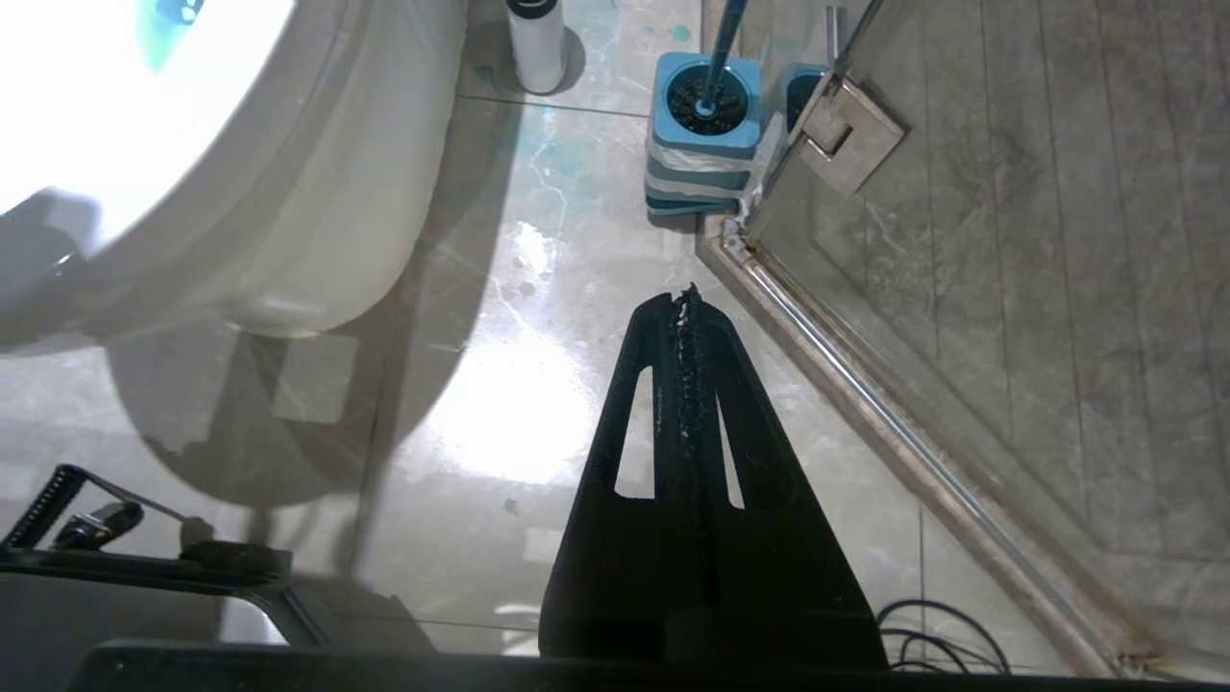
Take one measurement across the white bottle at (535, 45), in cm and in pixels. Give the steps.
Actual size ≈ 5.9 cm
Edge pixels: (513, 49), (564, 41)
Size in pixels = √((564 − 513)² + (49 − 41)²) = 52 px
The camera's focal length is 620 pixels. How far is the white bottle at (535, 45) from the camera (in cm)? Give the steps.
Distance from the camera = focal length × actual size ÷ size in pixels = 620 × 5.9 ÷ 52 = 70.3 cm
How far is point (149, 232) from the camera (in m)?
0.29
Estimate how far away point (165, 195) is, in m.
0.28
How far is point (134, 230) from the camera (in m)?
0.28
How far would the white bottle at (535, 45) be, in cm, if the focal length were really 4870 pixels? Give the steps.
Distance from the camera = focal length × actual size ÷ size in pixels = 4870 × 5.9 ÷ 52 = 552.6 cm
